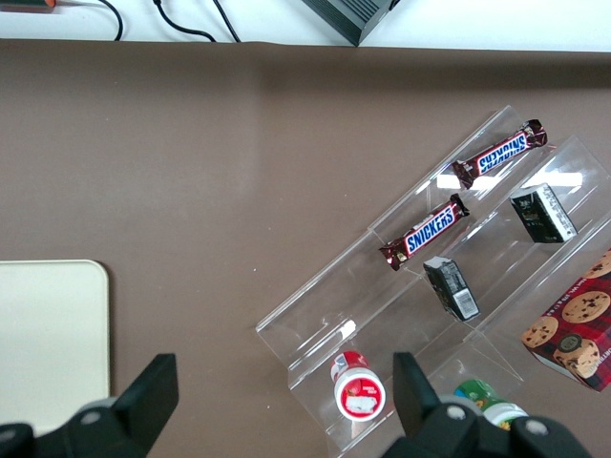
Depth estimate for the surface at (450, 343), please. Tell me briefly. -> Maybe 57.8cm.
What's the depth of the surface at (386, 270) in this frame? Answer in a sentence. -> The depth is 58.6cm.
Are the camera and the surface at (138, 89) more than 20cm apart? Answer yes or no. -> yes
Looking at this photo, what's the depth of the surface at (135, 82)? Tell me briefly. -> 58.8cm from the camera.
